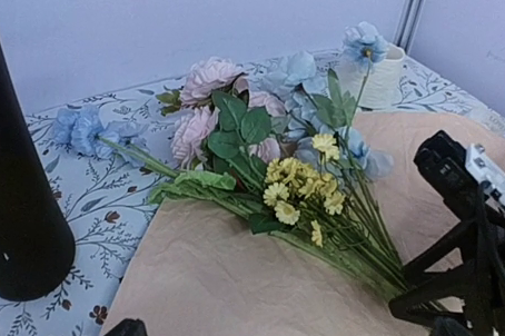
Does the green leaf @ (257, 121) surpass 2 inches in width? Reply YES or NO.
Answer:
NO
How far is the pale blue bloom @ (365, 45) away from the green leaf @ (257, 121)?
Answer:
About 7.3 inches
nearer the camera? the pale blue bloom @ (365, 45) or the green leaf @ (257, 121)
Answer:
The green leaf
